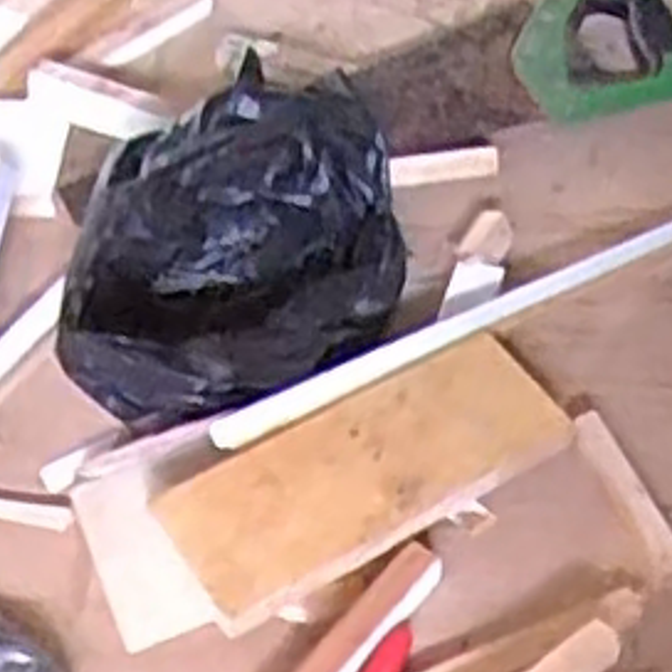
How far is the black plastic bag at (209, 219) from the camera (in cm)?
73.4
